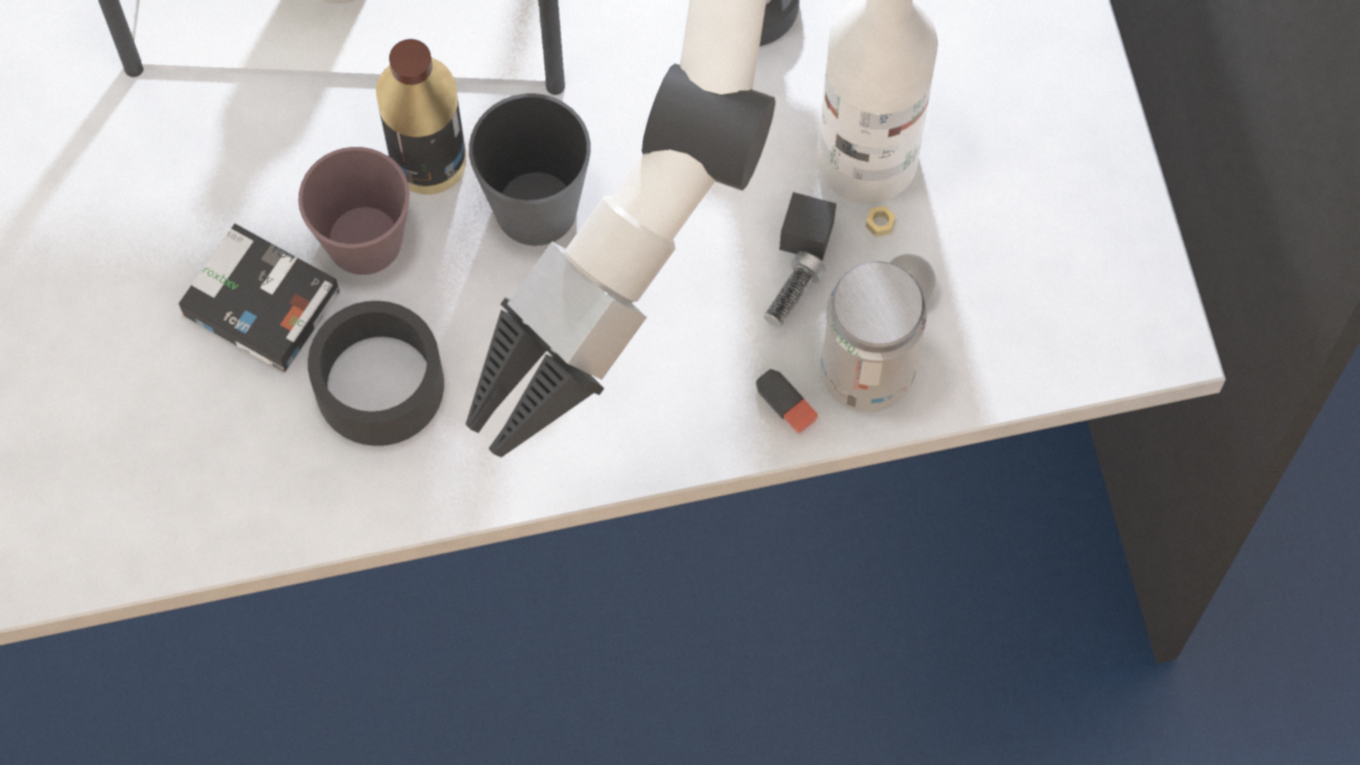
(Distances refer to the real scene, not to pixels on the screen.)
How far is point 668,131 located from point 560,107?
13.84 inches

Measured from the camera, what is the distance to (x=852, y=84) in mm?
2050

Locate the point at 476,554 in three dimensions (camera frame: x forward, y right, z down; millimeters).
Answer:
(2941, -201, 171)

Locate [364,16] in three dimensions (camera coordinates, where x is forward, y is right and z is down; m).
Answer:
(2.263, -0.240, -0.279)

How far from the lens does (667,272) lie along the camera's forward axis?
86.48 inches

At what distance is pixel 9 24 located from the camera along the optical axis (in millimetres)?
2270

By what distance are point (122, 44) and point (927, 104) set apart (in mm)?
598

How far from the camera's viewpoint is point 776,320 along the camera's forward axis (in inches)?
85.17

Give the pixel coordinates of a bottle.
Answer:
(422, 117)

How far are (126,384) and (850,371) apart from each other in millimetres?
528

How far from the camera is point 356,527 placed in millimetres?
2125

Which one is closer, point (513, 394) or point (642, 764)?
point (513, 394)

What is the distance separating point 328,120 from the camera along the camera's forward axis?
7.352ft

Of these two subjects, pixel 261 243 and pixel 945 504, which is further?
pixel 945 504

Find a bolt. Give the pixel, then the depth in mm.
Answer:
(795, 286), 2173 mm

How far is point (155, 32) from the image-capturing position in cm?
225.8

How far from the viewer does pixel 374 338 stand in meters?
2.178

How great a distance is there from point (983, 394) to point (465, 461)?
1.243ft

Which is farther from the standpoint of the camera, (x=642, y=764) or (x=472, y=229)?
(x=642, y=764)
